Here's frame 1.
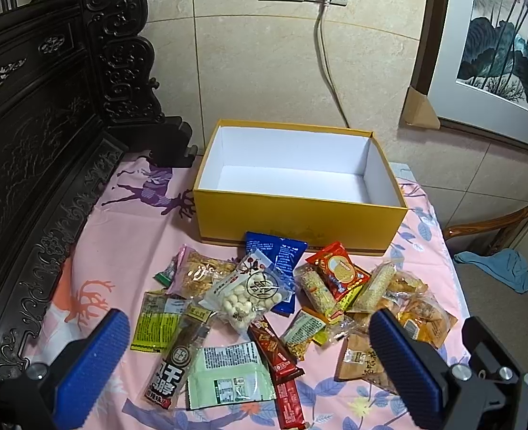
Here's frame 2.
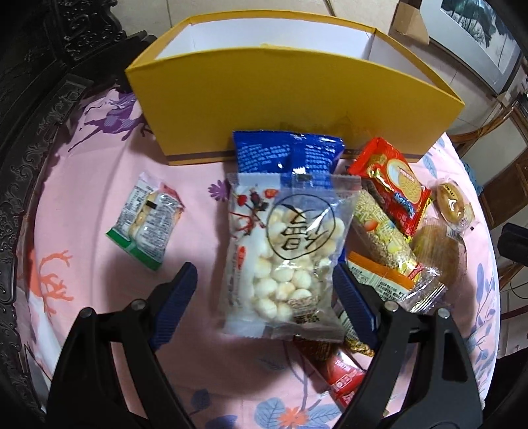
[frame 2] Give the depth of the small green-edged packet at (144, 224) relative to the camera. About 158 millimetres
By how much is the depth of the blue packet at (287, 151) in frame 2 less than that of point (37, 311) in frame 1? 156 millimetres
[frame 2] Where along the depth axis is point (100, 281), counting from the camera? About 142 millimetres
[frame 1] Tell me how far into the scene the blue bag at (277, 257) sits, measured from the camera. About 419 millimetres
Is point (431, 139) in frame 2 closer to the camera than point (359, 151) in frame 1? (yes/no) Yes
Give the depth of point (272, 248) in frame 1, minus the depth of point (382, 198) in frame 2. 273 millimetres
